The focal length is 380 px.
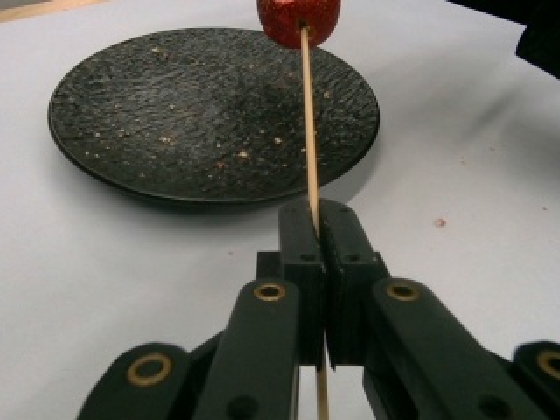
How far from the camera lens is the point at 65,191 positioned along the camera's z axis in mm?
210

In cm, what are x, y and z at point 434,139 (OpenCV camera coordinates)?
(11.1, -5.1, 27.3)

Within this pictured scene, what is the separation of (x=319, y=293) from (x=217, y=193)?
11.8 centimetres

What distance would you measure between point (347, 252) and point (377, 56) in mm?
330

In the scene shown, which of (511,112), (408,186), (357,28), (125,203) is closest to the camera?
(125,203)

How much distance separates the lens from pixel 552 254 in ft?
0.672

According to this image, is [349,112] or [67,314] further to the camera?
[349,112]

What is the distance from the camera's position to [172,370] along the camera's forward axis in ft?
0.185

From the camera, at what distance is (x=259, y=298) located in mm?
70

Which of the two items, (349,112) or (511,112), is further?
(511,112)

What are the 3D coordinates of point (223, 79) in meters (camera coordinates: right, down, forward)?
(-0.043, -0.099, 0.287)

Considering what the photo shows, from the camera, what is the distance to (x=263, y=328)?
0.062m

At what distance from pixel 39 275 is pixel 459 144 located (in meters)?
0.269

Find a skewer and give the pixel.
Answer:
(308, 112)

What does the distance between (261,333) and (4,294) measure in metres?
0.158

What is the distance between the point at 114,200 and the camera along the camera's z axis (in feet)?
0.682

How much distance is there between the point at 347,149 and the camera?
223 mm

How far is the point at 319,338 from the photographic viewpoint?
80mm
